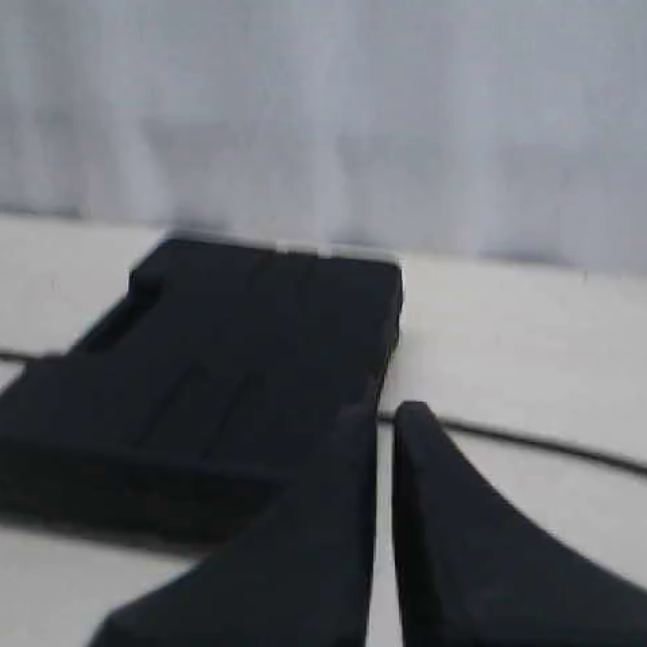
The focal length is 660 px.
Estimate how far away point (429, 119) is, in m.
0.63
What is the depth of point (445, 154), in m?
0.64
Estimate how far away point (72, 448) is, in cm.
33.8
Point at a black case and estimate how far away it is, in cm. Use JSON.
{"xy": [181, 414], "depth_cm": 36.2}
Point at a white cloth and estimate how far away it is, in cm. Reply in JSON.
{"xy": [597, 135], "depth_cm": 60.9}
